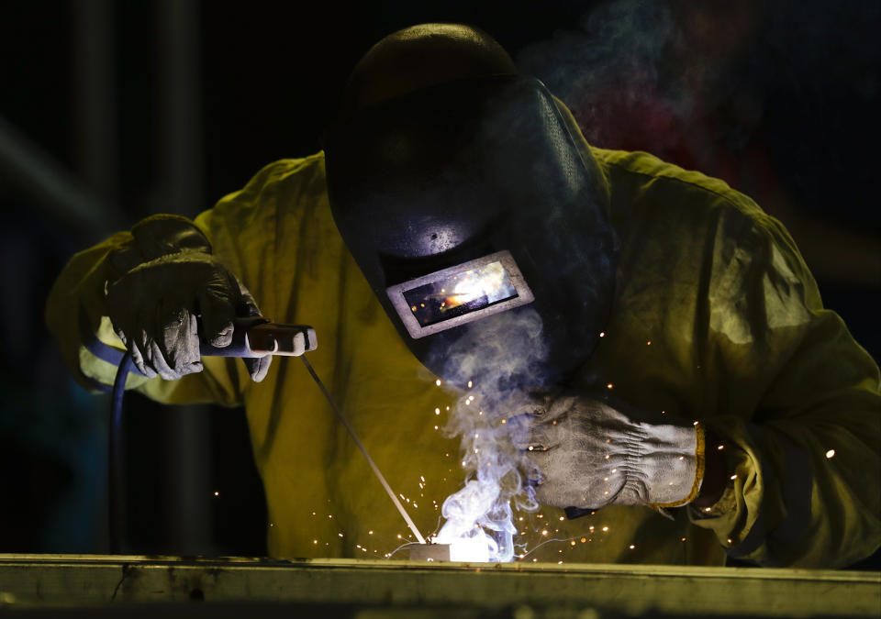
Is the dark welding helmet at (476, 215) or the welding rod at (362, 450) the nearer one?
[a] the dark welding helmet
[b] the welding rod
[a]

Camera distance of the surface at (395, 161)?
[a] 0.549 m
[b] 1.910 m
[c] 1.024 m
[c]

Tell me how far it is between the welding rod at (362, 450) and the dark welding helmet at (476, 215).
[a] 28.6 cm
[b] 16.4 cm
[a]

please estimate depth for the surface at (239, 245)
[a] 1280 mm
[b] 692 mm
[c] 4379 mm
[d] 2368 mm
[a]

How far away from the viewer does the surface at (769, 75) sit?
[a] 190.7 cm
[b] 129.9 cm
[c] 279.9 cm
[b]

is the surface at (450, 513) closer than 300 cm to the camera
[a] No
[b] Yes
[b]

